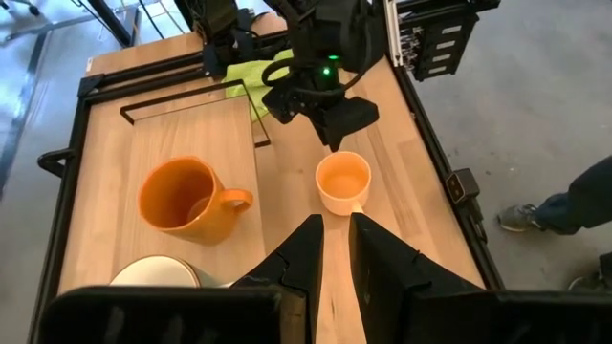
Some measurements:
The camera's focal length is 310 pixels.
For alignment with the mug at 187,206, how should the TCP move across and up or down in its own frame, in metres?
The gripper should go 0.171m to the left and 0.123m down.
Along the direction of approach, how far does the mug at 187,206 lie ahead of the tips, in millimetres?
272mm ahead.
